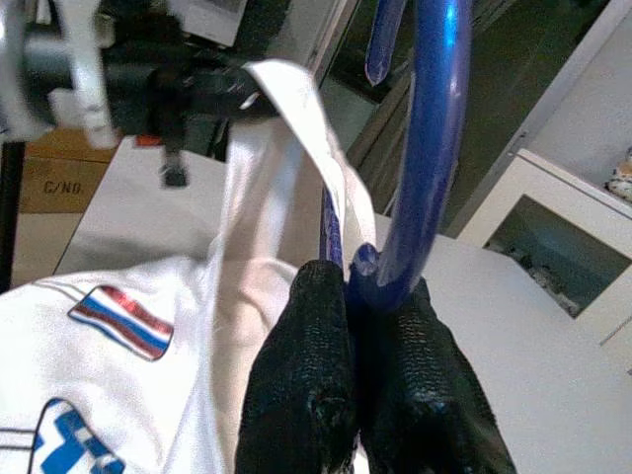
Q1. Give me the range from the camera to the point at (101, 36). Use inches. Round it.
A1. Around 7in.

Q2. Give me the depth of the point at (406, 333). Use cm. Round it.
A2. Around 6cm.

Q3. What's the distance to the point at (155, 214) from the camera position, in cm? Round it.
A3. Around 36cm.

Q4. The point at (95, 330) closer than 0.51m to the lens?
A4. Yes.

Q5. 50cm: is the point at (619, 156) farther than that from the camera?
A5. Yes.

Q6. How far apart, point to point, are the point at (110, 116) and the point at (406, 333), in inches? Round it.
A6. Around 8in.

